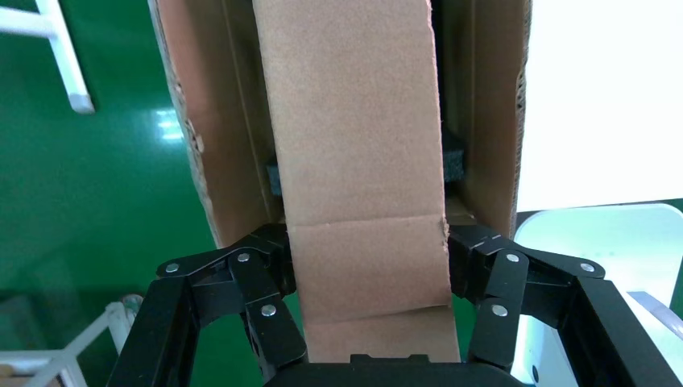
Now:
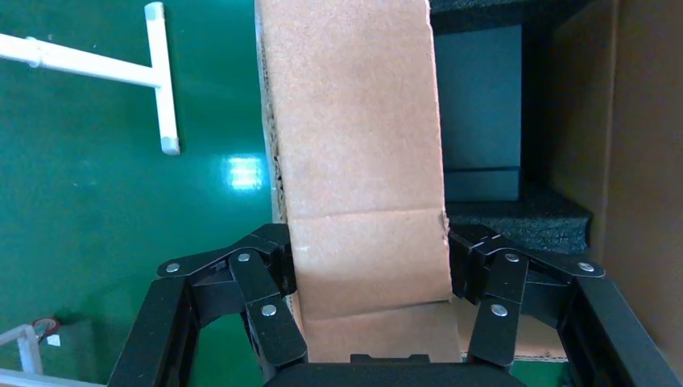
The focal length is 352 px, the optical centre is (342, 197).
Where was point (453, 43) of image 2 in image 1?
out of view
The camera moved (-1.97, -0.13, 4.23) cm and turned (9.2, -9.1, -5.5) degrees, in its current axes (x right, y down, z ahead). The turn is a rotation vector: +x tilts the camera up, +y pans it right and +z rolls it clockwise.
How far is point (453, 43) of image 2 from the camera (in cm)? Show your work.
In image 1: out of view, so can't triangulate
Depth by eye ~ 41.2 cm
